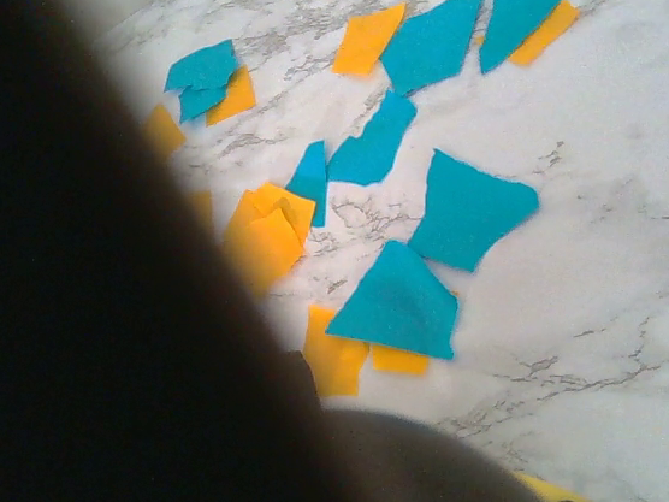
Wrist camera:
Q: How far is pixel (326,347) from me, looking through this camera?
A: About 30.0 centimetres.
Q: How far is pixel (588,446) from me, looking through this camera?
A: About 22.2 centimetres.
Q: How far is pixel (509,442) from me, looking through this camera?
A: About 23.7 centimetres.
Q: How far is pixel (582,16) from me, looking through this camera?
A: About 29.5 centimetres.
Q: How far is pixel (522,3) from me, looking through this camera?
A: About 31.5 centimetres.
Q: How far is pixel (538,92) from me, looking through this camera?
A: About 29.2 centimetres.
